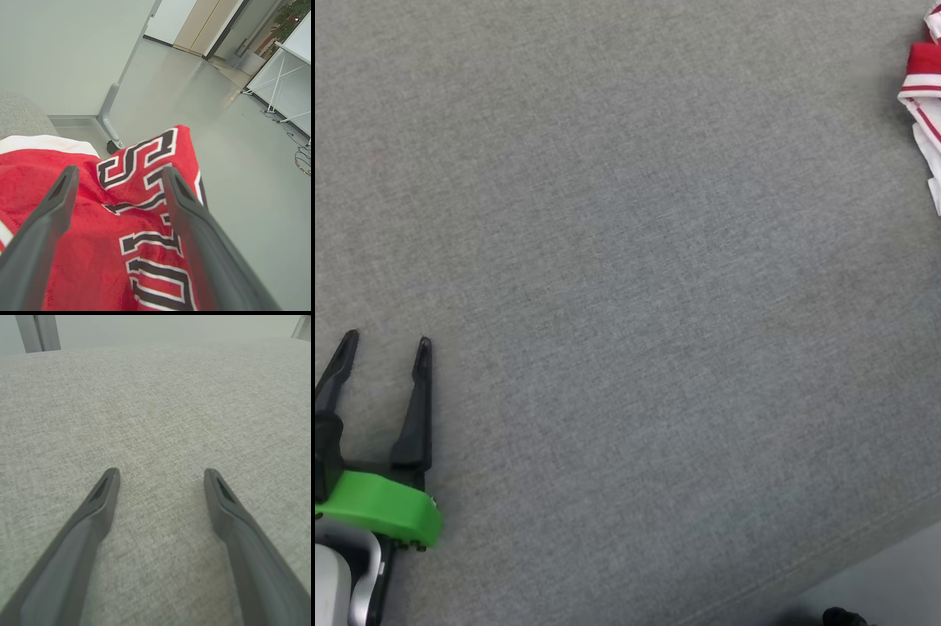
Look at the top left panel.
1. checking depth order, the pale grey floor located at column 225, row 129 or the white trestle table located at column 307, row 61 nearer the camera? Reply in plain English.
the pale grey floor
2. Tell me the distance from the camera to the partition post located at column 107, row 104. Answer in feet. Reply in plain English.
2.9 ft or so.
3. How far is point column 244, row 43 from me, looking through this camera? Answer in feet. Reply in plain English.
Somewhere near 13.6 ft.
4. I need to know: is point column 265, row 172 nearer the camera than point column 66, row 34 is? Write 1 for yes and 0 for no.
0
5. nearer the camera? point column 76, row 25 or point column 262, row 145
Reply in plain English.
That would be point column 76, row 25.
